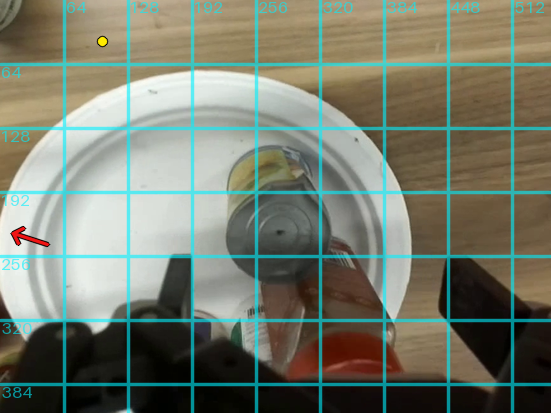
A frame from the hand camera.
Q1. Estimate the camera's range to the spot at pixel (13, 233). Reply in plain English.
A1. Approximately 223 mm.

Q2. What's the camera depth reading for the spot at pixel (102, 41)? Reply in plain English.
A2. Depth: 214 mm.

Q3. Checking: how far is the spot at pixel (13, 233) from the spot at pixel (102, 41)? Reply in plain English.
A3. That's roughly 105 mm.

